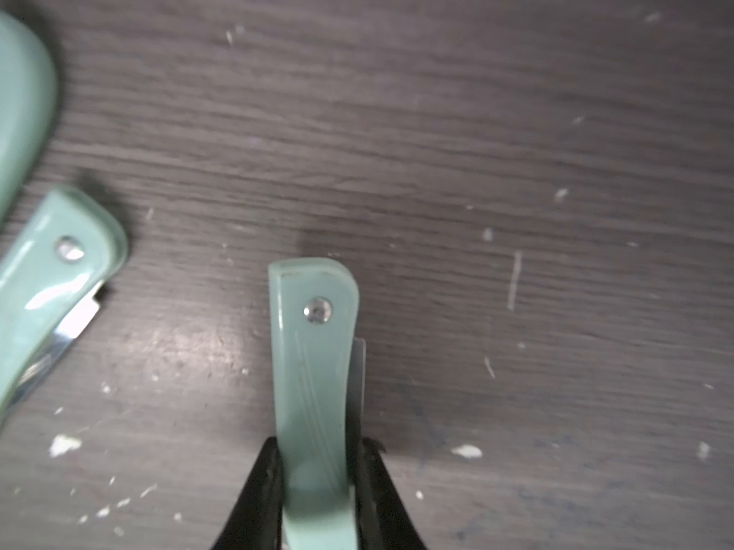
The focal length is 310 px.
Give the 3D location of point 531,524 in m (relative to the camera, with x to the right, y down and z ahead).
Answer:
(0.059, 0.086, 0.121)

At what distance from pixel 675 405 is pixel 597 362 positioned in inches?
1.27

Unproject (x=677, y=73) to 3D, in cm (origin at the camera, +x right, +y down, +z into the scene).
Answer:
(7.8, -4.8, 9.0)

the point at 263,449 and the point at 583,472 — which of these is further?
the point at 583,472

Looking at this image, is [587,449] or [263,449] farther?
[587,449]

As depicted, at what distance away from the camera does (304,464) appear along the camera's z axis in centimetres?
8.2

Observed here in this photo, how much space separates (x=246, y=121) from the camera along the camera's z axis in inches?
3.04

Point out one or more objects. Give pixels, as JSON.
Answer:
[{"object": "teal knife", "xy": [313, 363]}]

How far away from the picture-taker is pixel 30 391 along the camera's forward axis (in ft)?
0.278

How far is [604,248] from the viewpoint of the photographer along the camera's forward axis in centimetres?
9.9

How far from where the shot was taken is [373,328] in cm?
9.6

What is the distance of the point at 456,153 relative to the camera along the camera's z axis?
0.087 metres

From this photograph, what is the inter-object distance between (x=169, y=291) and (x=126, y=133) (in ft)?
0.135

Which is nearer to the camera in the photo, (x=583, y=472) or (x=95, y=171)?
(x=95, y=171)

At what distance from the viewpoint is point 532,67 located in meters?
0.085

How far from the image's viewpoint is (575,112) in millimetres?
89

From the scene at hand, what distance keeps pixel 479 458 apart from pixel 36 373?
0.148 m

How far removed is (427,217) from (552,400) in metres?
0.072
